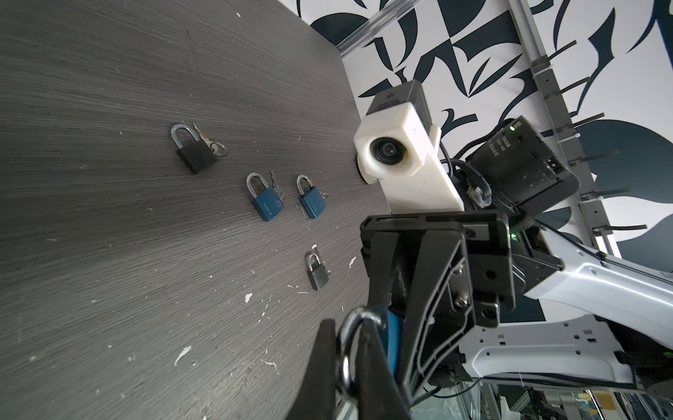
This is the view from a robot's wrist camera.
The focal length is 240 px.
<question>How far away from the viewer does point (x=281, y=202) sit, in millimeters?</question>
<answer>342 millimeters</answer>
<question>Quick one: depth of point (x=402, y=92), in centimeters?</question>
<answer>13.1 centimeters</answer>
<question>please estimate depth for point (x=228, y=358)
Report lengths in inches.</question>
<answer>9.4 inches</answer>
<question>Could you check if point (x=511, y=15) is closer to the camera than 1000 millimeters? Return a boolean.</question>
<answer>true</answer>
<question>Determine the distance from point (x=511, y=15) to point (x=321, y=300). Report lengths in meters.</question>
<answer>0.752 meters</answer>
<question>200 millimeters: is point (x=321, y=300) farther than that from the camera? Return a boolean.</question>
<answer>true</answer>
